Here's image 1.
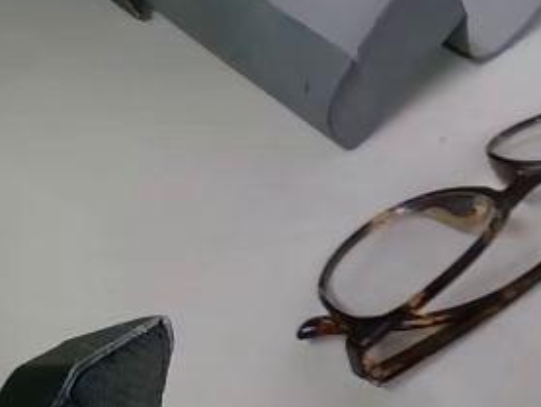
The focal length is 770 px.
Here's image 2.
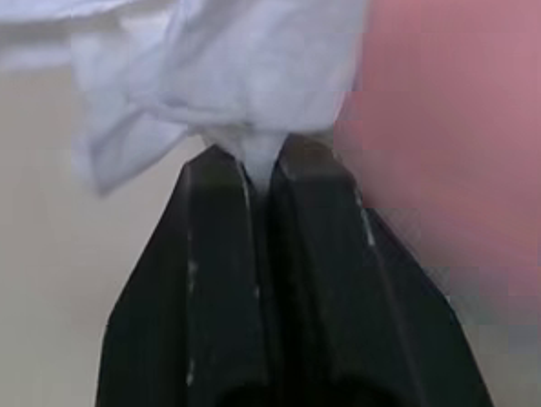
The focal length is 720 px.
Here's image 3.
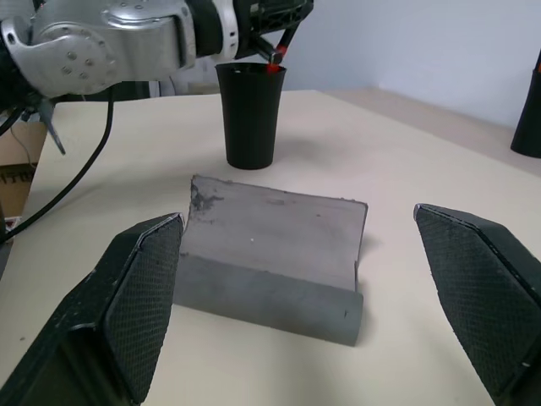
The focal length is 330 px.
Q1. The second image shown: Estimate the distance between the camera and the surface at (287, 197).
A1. 7.7 centimetres, roughly.

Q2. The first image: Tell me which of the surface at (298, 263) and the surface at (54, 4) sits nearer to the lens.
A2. Closer: the surface at (298, 263)

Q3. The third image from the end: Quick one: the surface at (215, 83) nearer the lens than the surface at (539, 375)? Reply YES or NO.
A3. NO

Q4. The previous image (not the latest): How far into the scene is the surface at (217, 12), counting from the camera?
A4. The camera is 8.5 centimetres from the surface at (217, 12).

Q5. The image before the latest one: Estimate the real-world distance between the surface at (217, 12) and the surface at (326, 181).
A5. It's about 2.5 centimetres.

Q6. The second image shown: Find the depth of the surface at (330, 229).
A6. The surface at (330, 229) sits about 7.2 centimetres away.

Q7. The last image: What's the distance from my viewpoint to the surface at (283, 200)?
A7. The depth is 27.0 centimetres.

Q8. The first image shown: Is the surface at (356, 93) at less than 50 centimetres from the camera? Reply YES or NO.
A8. YES

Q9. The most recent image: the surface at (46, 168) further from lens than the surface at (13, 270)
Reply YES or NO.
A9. YES

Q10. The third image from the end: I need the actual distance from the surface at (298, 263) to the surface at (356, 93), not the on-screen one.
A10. About 5.7 centimetres.

